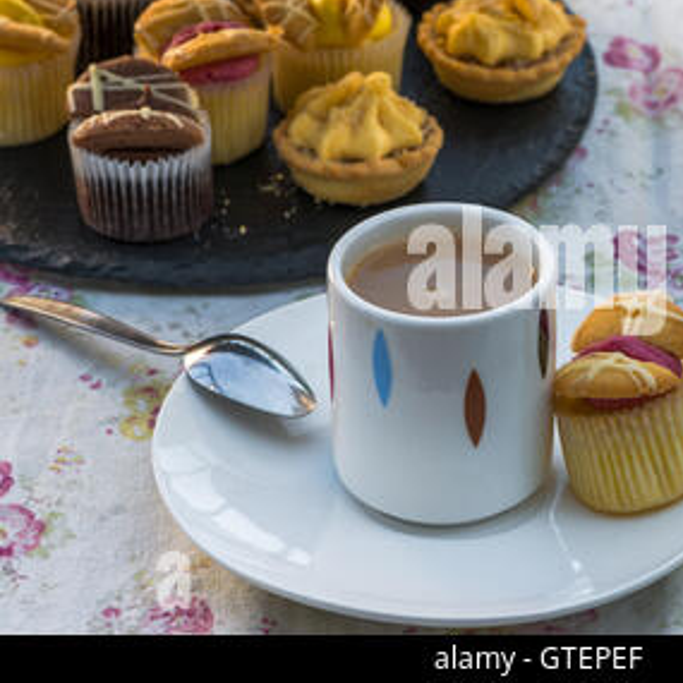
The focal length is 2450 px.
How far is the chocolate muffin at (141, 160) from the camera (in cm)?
84.6
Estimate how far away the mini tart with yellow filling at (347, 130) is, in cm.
86.7
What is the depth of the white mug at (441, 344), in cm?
68.8
